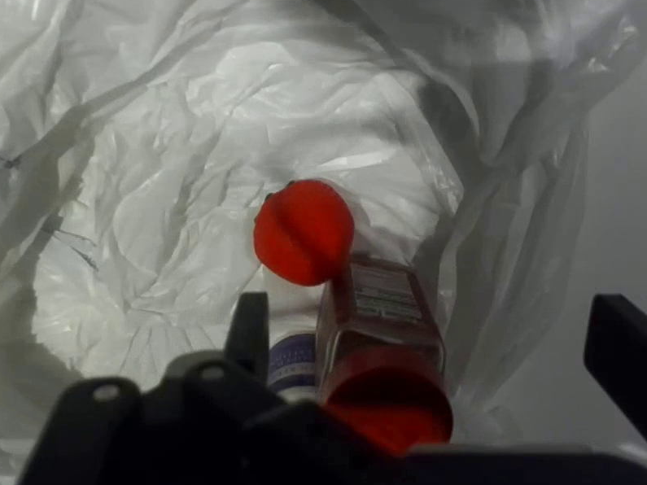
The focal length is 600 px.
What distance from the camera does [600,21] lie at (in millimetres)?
207

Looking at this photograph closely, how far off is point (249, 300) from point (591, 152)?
19.6cm

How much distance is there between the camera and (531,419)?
325mm

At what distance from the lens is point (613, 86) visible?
222 mm

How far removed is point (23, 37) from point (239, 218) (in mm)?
112

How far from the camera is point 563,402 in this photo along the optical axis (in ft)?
1.055

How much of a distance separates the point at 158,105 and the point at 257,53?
4.8cm

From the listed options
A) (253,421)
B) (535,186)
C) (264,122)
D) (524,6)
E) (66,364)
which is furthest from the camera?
(66,364)

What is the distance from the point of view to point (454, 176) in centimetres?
27.0

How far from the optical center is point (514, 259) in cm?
24.7

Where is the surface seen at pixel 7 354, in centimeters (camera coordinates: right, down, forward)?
(-15.5, 5.5, 29.2)

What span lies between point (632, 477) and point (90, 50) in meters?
0.221

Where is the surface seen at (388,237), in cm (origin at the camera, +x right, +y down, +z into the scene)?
(3.1, -0.3, 28.1)

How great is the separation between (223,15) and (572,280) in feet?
0.671

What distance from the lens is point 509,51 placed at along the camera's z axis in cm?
22.2

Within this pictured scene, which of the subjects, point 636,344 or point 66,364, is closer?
point 636,344

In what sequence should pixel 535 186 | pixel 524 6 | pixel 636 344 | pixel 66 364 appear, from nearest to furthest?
pixel 636 344 < pixel 524 6 < pixel 535 186 < pixel 66 364

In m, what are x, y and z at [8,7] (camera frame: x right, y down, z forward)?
(-0.112, -0.084, 0.211)

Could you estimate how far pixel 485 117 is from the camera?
0.244 metres

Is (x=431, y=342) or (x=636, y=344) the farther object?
(x=431, y=342)

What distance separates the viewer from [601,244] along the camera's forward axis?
28.9cm

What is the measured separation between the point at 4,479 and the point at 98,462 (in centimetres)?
18.2
